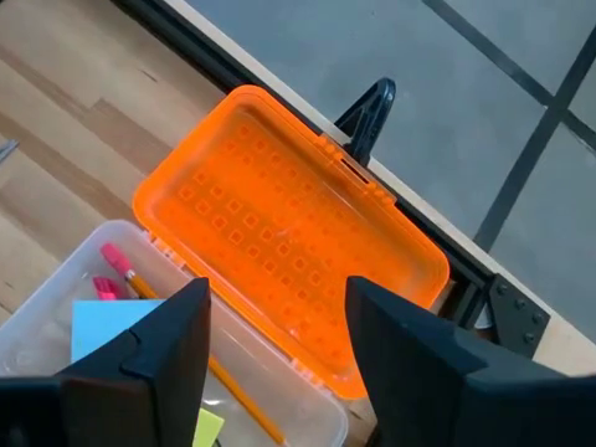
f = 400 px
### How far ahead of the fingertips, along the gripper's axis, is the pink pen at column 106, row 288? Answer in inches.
5.9 in.

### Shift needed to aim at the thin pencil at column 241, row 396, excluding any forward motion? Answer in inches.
Left 0.6 in and down 6.5 in.

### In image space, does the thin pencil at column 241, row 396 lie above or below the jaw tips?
Below.

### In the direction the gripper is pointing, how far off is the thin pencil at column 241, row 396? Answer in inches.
5.3 in.

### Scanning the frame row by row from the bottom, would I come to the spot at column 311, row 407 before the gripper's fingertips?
Yes.

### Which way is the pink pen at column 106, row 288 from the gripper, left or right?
Left.

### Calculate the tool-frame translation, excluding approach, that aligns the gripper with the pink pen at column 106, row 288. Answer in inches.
Left 4.3 in and down 3.3 in.

